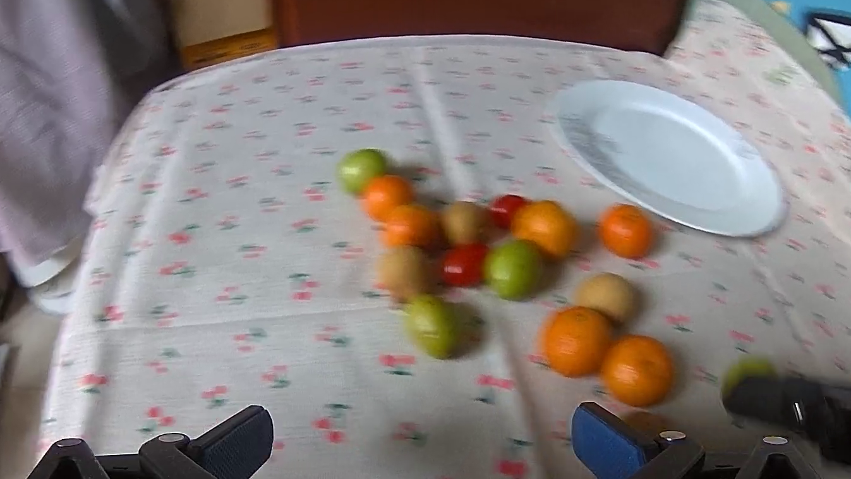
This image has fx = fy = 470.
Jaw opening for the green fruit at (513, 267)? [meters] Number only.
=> 0.03
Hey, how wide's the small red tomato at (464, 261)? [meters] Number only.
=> 0.02
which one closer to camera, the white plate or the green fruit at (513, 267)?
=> green fruit
